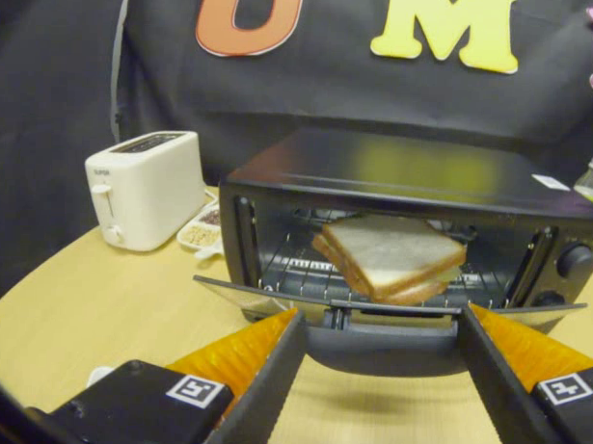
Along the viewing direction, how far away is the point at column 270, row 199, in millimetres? 218 millimetres.
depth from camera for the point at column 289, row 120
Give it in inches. 25.2 inches.
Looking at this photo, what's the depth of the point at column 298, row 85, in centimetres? 60.5 centimetres.
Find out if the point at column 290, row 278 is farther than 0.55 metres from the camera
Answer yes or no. No.
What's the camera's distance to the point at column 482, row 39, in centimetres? 46.7 centimetres.
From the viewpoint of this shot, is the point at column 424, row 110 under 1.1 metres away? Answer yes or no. Yes.
